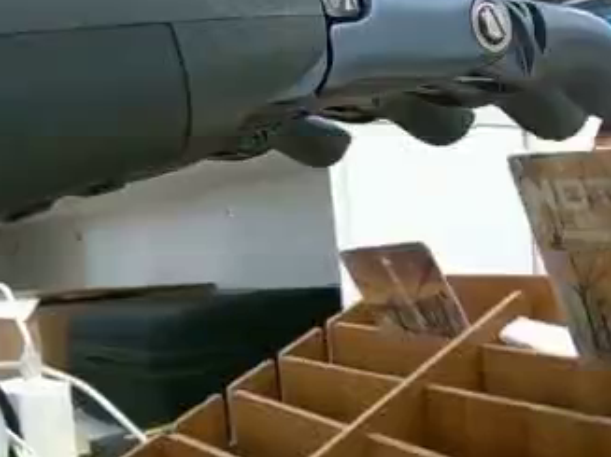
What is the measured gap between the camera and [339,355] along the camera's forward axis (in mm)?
326

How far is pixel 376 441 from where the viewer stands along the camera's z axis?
22.4 centimetres

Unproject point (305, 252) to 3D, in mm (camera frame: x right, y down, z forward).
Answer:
(2, 25, 810)

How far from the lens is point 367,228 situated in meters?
0.534

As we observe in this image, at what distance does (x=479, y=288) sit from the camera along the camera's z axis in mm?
285

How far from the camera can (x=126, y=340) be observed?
2.337 feet

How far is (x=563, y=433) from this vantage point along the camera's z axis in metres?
0.192

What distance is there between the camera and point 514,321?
0.260 metres

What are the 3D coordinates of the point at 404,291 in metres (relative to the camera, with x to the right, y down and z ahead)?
(0.035, 0.022, 0.284)

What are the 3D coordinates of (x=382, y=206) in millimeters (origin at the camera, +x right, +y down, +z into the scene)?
(52, -14, 541)

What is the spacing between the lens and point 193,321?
2.256 ft

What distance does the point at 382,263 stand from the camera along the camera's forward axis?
284 mm
